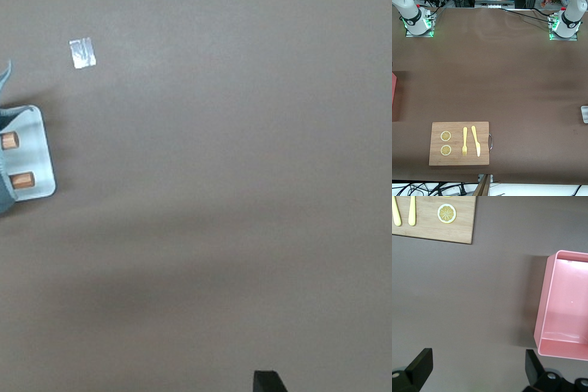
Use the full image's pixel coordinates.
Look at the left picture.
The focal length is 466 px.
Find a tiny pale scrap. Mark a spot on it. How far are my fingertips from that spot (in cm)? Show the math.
Where the fingertips would meet: pixel (118, 378), depth: about 16.4 cm
Tiny pale scrap: pixel (82, 52), depth: about 52.5 cm
Forward = object depth - fingertip depth = 52.5 - 16.4 = 36.1 cm
Right of the fingertips: about -6.4 cm
Down from the fingertips: about -23.3 cm
Distance = sqrt(forward^2 + right^2 + down^2) = sqrt(36.1^2 + (-6.4)^2 + (-23.3)^2) = 43.4 cm
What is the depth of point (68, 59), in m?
0.526
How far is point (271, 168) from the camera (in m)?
0.550
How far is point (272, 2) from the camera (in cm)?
52.0
